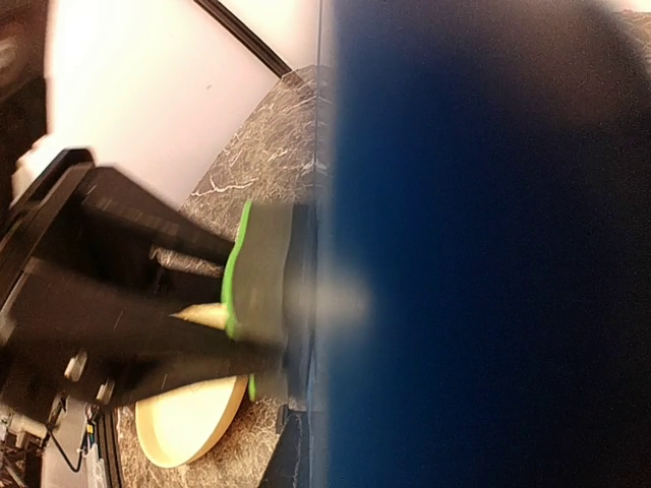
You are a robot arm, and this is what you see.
Can you tell if the spot at pixel (214, 290) is closer to the camera than the spot at pixel (151, 40)? Yes or no?
=> Yes.
Report the depth value at the spot at pixel (49, 174). (Unit: centimeters)
=> Roughly 10.8 cm from the viewpoint.
the depth at the spot at pixel (272, 159) in centimeters?
=> Its depth is about 49.2 cm.
the depth at the spot at pixel (67, 130) in centimeters?
=> The camera is 58.7 cm from the spot at pixel (67, 130).
How far is the spot at pixel (47, 172) from where the picture was taken in centimeters?
=> About 10.8 cm from the camera.
At what distance from the camera does the spot at pixel (297, 399) appear in centimeters?
=> That's 11.4 cm.
Estimate the true distance between the spot at pixel (49, 174) and the spot at pixel (67, 130). (Unit: centimeters)
=> I get 67.7 cm.
